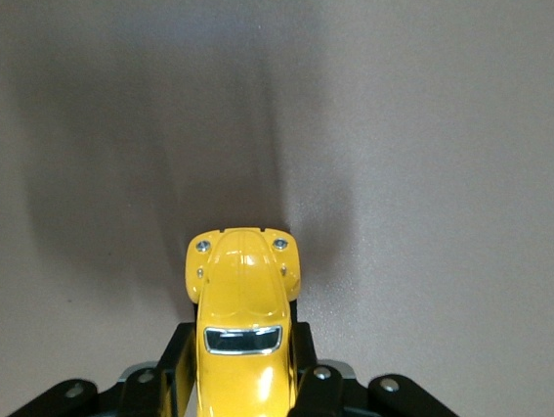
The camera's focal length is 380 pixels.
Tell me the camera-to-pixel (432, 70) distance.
153 millimetres, roughly.
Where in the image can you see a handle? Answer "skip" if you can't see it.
skip
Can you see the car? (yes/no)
Yes
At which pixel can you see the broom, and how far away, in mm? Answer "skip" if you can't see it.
skip
